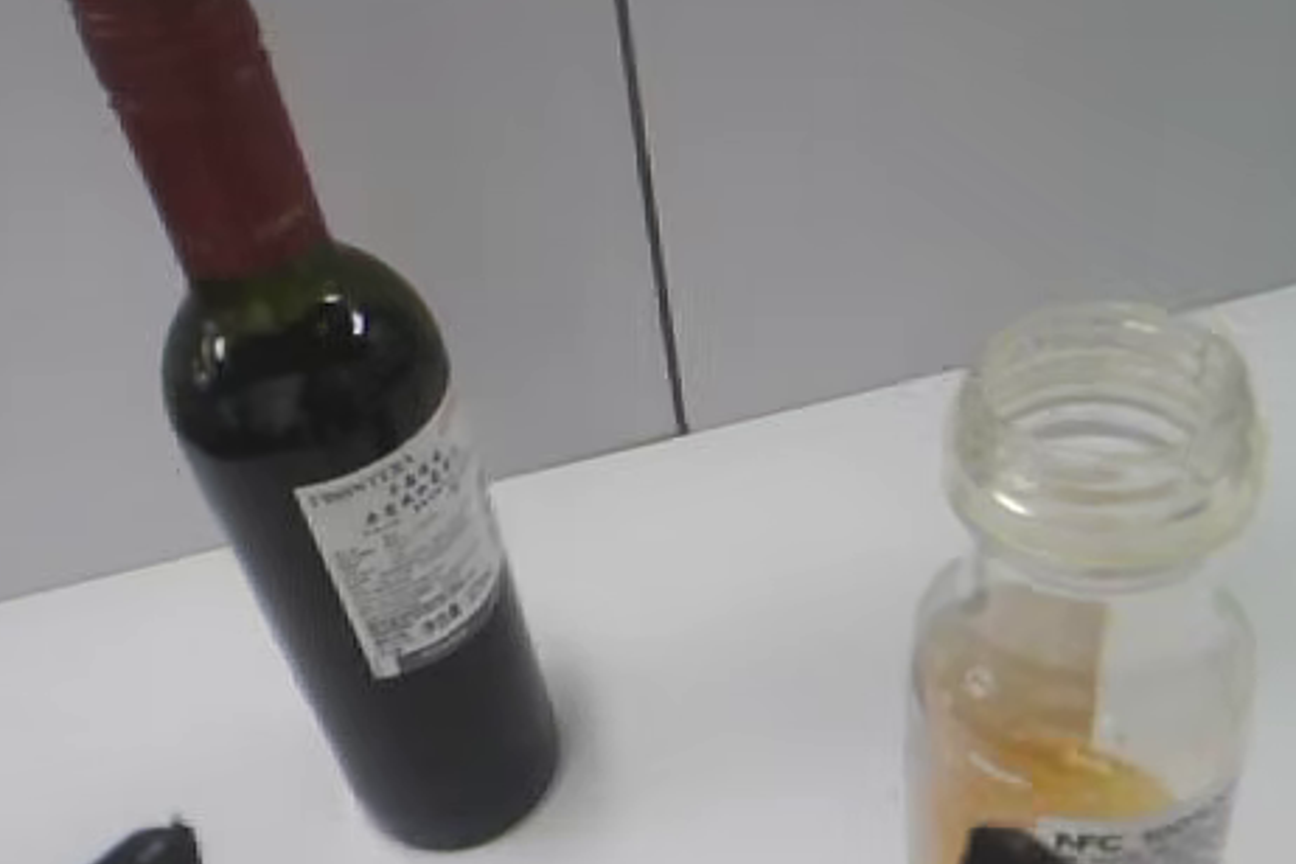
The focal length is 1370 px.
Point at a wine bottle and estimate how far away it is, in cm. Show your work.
Pixel: (309, 405)
Endpoints: (172, 423), (438, 334)
Span in pixels = √((438 - 172)² + (423 - 334)²) = 280 px
Real span ≈ 5.6 cm
Distance from the camera = focal length · real span / span in pixels = 1370 · 5.6 / 280 = 27.4 cm
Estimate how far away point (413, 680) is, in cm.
32.1
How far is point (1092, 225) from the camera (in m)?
0.45
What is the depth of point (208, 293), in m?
0.26
